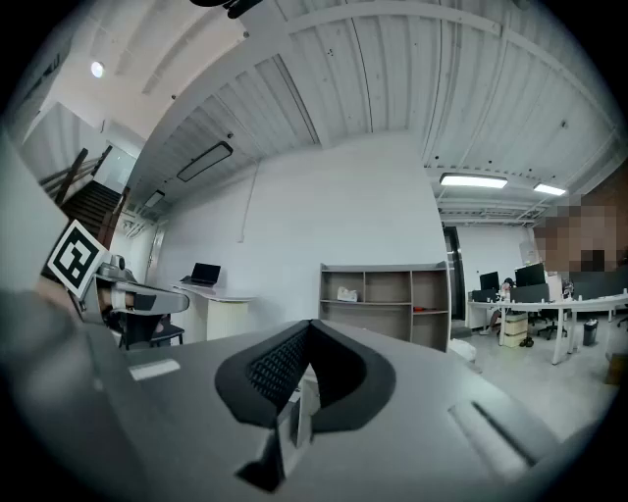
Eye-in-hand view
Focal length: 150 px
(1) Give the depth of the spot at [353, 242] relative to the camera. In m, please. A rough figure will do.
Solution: Its depth is about 1.16 metres.
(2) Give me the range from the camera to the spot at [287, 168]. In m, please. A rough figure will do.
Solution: Roughly 1.67 metres from the viewpoint.
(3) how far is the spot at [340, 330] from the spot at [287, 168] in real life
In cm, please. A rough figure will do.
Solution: The distance is about 193 centimetres.
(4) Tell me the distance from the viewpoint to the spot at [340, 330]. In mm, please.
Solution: Estimated at 86 millimetres.
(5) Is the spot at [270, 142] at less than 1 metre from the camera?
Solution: No.
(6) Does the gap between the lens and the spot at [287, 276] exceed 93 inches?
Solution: No.
